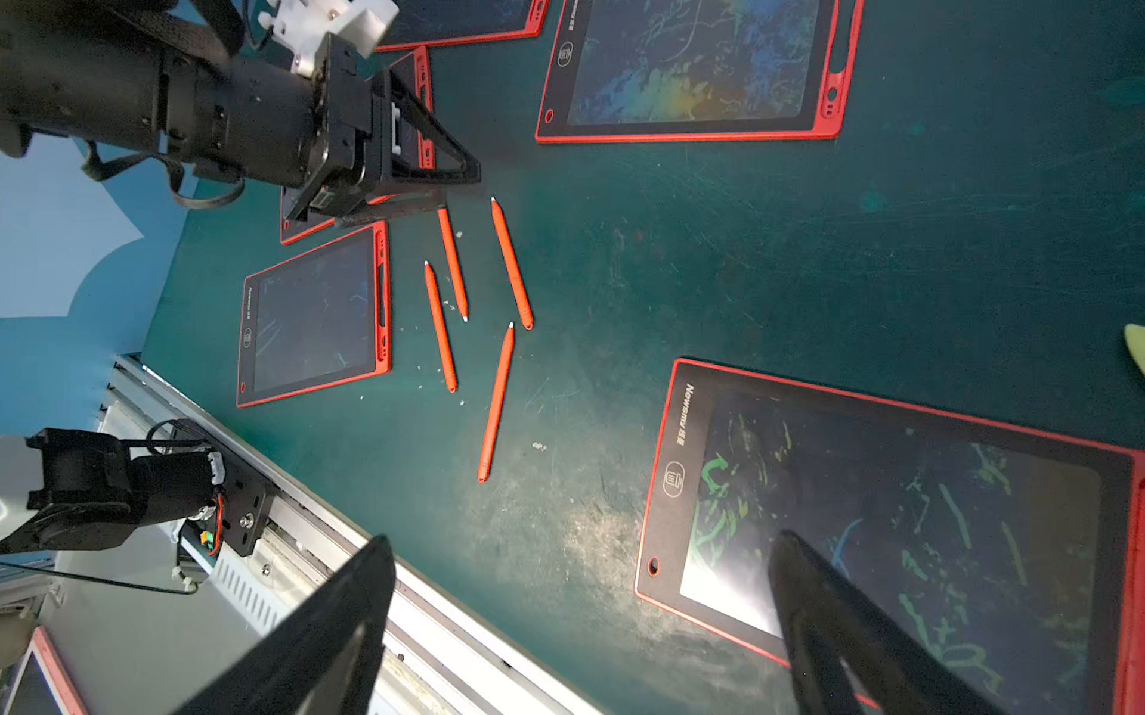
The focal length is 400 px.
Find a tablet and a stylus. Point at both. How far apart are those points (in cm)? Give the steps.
Tablet: at (316, 338), depth ≈ 41.5 cm
Stylus: at (498, 214), depth ≈ 34.7 cm
Gap in the image plane ≈ 22.5 cm
Depth gap = 41.5 - 34.7 = 6.8 cm
Distance = √(gap in the image plane² + depth gap²) = √(22.5² + 6.8²) = 23.5 cm
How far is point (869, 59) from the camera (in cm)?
25.4
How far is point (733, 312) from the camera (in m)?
0.263
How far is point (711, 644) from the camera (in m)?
0.240
